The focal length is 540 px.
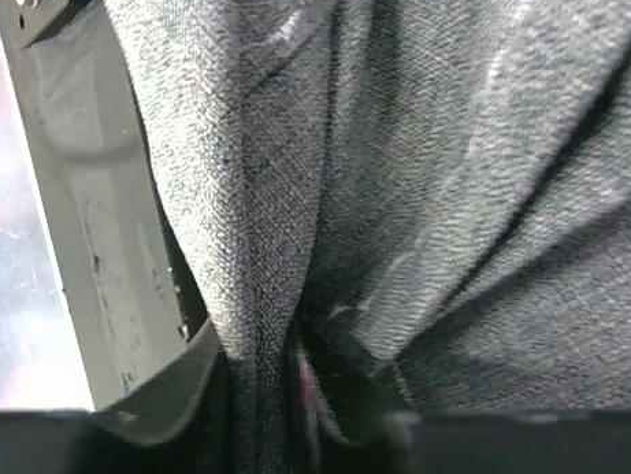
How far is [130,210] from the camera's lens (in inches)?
8.34

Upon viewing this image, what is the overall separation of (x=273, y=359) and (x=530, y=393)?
52 mm

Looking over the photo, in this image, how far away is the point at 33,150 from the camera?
0.266 m

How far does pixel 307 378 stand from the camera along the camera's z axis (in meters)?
0.098

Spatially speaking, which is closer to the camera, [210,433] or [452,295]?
[210,433]

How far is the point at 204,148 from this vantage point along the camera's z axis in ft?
0.328

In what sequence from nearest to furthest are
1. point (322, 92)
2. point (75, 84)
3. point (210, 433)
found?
point (210, 433)
point (322, 92)
point (75, 84)

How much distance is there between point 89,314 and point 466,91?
0.222 m

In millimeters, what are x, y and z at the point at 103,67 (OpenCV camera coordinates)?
(-82, -66, 202)

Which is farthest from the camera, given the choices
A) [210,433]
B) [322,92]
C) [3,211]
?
[3,211]

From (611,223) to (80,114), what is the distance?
20.3 cm

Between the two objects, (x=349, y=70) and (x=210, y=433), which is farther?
(x=349, y=70)

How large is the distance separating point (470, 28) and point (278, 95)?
0.037 m

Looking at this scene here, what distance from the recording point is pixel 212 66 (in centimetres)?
9.6

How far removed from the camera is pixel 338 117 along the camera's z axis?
116mm

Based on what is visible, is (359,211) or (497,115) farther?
(359,211)

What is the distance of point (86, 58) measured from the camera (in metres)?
0.208

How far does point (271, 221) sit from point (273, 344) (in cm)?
2.6

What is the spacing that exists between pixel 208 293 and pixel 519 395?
2.60 inches

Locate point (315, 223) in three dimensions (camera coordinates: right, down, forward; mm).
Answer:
(0, -3, 116)

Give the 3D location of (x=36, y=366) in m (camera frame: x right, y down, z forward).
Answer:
(-0.194, 0.090, 0.353)

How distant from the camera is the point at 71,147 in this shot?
0.234 metres

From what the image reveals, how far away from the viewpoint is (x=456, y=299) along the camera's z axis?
0.112 m
